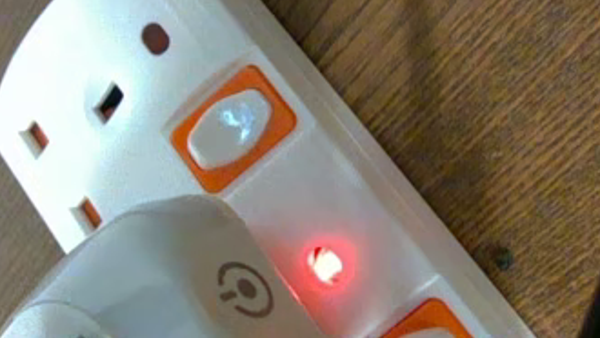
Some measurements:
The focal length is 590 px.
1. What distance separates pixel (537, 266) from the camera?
0.107 metres.
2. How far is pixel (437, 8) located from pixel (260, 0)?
0.040 metres.
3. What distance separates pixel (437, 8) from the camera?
0.115 metres.
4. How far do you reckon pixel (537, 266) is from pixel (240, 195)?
0.058 metres.
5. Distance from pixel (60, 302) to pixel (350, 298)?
0.044 metres.
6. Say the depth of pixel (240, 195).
0.111 metres.
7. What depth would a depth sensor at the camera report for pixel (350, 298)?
0.102 metres.
